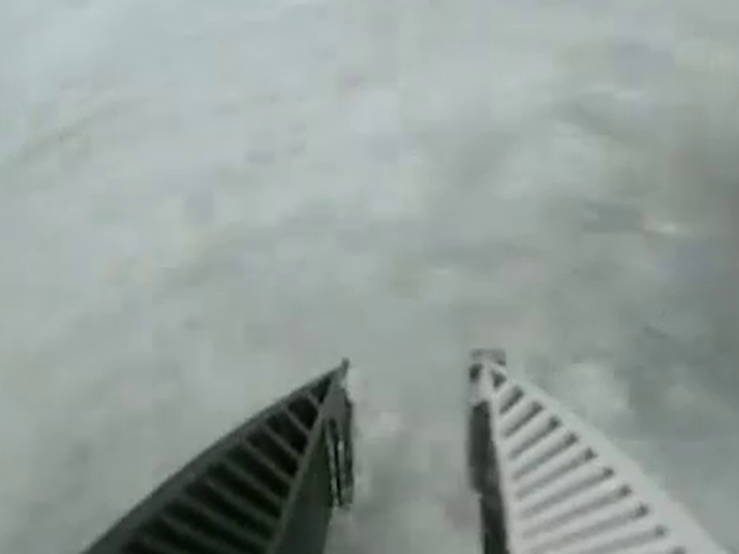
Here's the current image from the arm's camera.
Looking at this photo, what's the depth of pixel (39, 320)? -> 26.9 centimetres.
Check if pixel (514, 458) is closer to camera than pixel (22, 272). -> Yes.
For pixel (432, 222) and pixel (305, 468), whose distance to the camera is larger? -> Pixel (432, 222).
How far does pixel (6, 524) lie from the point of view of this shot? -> 24.2 centimetres.
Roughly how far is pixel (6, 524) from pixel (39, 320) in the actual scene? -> 6.0 centimetres.
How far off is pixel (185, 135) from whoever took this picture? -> 28.0 centimetres.
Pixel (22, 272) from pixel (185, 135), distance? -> 6.7 centimetres.
